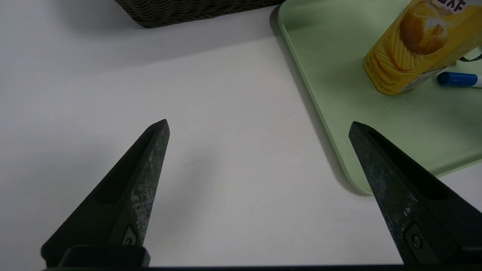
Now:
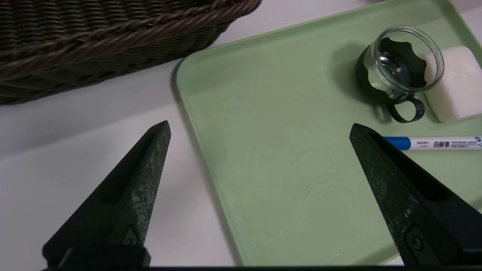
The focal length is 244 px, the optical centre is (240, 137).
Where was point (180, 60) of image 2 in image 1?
[276, 7]
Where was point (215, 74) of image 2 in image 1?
[305, 18]
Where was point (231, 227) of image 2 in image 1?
[324, 130]
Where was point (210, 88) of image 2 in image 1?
[302, 28]
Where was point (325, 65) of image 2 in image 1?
[395, 18]
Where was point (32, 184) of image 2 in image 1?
[165, 84]
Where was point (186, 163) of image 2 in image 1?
[284, 80]
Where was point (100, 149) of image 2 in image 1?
[216, 64]
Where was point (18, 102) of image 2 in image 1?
[155, 25]
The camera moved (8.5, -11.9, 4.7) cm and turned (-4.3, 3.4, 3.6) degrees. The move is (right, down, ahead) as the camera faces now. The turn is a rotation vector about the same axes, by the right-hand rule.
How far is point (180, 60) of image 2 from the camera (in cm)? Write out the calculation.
In image 1: (276, 7)
Lens distortion: small
With the camera's turn undone = (276, 7) rotated by (4.3, -3.4, -3.6) degrees = (253, -18)
Disparity in y = -18 - 60 = -78 px
Pixels from centre = -18 - 137 = -155 px
Depth = (focal length * move down - pixels from centre * move ahead) / disparity = (244 * (-11.9) - (-155) * 4.7) / (-78) = (-2903.6 - (-728.5)) / (-78) = -2175.1 / (-78) = 27.9 cm
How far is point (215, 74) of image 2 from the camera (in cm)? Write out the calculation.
In image 1: (305, 18)
Lens distortion: small
With the camera's turn undone = (305, 18) rotated by (4.3, -3.4, -3.6) degrees = (284, -7)
Disparity in y = -7 - 74 = -81 px
Pixels from centre = -7 - 137 = -144 px
Depth = (focal length * move down - pixels from centre * move ahead) / disparity = (244 * (-11.9) - (-144) * 4.7) / (-81) = (-2903.6 - (-676.8)) / (-81) = -2226.8 / (-81) = 27.5 cm
